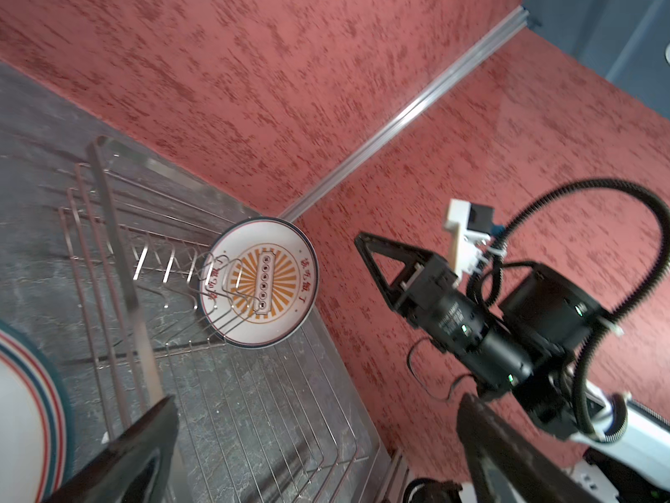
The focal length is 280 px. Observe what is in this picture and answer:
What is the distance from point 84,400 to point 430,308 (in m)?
0.32

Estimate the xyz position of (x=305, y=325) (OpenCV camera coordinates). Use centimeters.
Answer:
(-7.5, 16.9, 69.3)

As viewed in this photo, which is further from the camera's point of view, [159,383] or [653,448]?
[653,448]

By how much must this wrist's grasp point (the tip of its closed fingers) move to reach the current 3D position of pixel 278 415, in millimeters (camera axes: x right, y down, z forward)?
(-81, 184, 334)

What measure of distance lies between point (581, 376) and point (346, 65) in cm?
67.6

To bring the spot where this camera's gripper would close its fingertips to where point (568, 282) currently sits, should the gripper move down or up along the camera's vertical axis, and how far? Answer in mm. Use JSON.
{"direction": "up", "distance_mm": 24}

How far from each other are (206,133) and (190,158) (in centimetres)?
7.2

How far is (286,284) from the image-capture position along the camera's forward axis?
40.5cm

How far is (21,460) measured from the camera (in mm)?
165

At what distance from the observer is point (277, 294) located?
40.1 cm

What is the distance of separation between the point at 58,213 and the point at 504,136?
97.2 centimetres

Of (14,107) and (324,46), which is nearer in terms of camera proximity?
(14,107)

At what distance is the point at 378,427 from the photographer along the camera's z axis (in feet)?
2.56

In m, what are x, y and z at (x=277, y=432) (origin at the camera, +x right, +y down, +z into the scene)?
(-0.084, 0.245, 0.407)

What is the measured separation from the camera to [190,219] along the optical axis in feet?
1.72

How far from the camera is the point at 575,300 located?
0.867 ft

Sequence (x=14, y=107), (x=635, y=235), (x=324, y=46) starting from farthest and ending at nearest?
(x=635, y=235)
(x=324, y=46)
(x=14, y=107)

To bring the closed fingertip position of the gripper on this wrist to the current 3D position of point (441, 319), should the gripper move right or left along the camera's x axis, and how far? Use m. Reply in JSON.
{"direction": "right", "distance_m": 0.114}

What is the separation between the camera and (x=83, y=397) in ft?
0.76

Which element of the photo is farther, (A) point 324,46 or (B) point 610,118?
(B) point 610,118

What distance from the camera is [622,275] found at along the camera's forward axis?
66.8 cm

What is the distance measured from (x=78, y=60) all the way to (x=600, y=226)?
1076mm

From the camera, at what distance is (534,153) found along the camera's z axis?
2.558 ft

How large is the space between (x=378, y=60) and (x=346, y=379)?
748mm

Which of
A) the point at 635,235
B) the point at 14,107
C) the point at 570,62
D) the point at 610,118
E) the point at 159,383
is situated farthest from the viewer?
the point at 570,62

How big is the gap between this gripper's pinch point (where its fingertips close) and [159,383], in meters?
0.14

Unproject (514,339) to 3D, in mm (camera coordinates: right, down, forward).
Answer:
(177, 82, 294)
